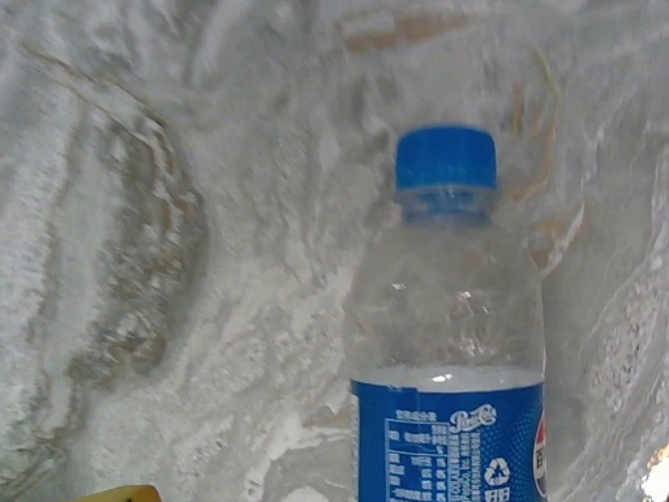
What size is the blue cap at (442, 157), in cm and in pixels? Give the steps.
True span ≈ 2.8 cm
Endpoints: (396, 158), (494, 156)
Apparent span = √((494 − 396)² + (158 − 156)²) = 98 px
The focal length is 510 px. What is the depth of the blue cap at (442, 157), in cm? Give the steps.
Depth = focal length × true span ÷ apparent span = 510 × 2.8 ÷ 98 = 14.6 cm
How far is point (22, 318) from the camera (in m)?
0.221
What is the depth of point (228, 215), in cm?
19.7
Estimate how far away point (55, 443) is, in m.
0.222
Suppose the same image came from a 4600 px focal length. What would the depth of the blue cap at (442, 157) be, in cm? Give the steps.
Depth = focal length × true span ÷ apparent span = 4600 × 2.8 ÷ 98 = 131.4 cm
